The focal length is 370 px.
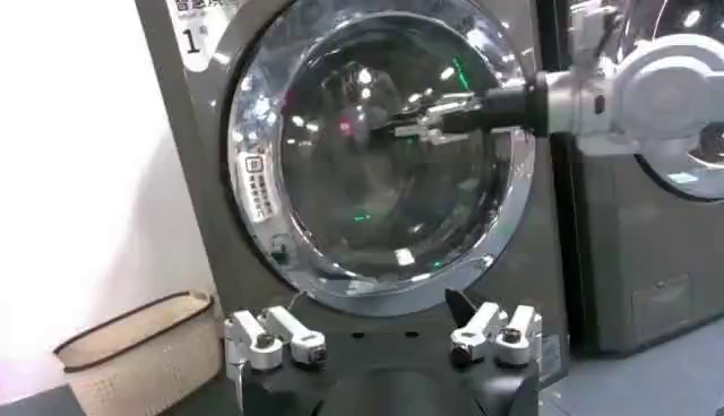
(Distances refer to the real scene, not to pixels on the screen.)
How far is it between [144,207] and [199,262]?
27.6cm

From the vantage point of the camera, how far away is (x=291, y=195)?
632mm

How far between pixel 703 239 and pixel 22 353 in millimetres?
1973

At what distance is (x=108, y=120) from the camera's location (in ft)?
4.125

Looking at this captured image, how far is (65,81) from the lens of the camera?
1202 mm

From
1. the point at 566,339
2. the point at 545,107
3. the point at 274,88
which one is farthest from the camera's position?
the point at 566,339

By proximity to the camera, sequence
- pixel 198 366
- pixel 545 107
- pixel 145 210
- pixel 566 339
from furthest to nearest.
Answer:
pixel 145 210 > pixel 198 366 > pixel 566 339 > pixel 545 107

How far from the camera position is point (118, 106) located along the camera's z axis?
1267 millimetres

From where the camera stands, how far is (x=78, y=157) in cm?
122.9

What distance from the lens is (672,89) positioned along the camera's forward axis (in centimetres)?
31.9

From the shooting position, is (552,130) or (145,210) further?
(145,210)

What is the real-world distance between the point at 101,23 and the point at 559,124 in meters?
1.470

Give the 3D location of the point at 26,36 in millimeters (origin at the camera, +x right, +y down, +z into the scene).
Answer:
(-1042, -546, 1154)

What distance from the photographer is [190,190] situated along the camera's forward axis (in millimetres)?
588

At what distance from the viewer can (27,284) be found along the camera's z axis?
119.4 cm

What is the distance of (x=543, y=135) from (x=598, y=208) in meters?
0.523

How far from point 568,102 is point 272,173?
0.420 m

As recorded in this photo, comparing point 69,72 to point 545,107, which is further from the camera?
point 69,72

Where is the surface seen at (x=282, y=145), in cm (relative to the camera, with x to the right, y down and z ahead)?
(-13.3, -11.1, 61.3)

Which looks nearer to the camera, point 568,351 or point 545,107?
point 545,107

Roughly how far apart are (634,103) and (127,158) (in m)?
1.431

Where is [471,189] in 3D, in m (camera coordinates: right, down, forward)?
(0.202, -0.044, 0.697)

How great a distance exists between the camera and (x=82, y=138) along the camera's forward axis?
123.0cm
